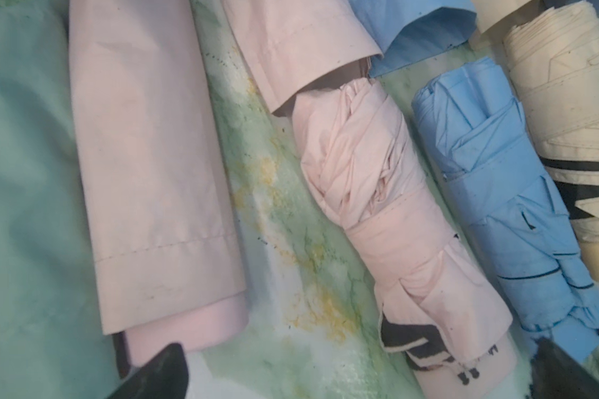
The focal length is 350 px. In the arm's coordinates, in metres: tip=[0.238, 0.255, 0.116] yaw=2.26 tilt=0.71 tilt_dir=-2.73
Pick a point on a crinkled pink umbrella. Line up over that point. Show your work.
Crinkled pink umbrella: at (400, 202)
Spot straight below the gripper: (305, 302)
Error right in the image ≈ 0.039 m
Error up in the image ≈ 0.047 m
Image right, in the arm's axes = (cos(yaw), sin(yaw)) = (cos(2.26), sin(2.26)) = (-0.636, 0.772)
Image up, in the arm's axes = (-sin(yaw), cos(yaw)) = (-0.772, -0.636)
Move = error right × image right + error up × image up = 0.039 × (-0.636, 0.772) + 0.047 × (-0.772, -0.636) = (-0.061, 0.000) m
New position = tip + move = (0.238, 0.255) + (-0.061, 0.000) = (0.177, 0.255) m
Distance to move = √((-0.061)² + 0.000²) = 0.061 m
Lined up before moving (within 0.02 m)? 0.061 ≥ 0.02, so no
